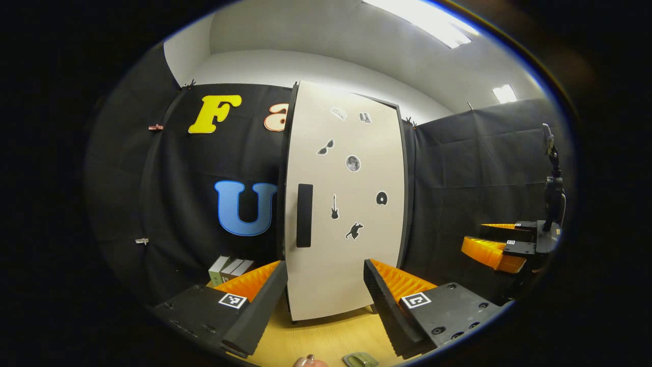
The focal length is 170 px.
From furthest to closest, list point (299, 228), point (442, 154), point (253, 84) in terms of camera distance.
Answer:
point (442, 154)
point (253, 84)
point (299, 228)

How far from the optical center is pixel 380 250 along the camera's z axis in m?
0.45

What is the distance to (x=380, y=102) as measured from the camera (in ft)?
1.67

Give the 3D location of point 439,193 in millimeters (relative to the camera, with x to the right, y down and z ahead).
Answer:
(893, 71, 1039)

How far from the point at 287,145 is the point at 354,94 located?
1.073ft

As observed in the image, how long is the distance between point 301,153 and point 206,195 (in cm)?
64.5

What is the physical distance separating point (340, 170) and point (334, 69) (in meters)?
1.40

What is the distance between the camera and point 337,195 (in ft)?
1.43

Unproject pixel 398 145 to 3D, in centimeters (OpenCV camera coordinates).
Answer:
(25.1, -15.5, 49.5)

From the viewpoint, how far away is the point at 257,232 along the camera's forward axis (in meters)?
0.79

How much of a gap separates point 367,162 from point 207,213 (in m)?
0.81

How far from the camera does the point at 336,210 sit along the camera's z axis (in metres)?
0.43

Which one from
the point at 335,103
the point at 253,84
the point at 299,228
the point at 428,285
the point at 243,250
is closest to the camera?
the point at 428,285

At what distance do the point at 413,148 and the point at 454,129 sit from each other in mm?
451

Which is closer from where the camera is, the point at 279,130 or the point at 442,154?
the point at 279,130

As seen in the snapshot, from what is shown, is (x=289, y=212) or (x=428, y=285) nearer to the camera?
(x=428, y=285)

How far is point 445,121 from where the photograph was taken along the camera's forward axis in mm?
1044

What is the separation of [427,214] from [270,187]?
3.798 feet

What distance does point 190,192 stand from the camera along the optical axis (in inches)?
25.81

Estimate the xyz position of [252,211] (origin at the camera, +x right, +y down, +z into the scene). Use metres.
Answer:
(-0.379, 0.158, 0.791)

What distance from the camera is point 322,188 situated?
1.403ft

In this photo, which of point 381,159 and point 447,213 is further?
point 447,213

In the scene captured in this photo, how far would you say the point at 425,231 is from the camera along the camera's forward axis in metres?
1.06
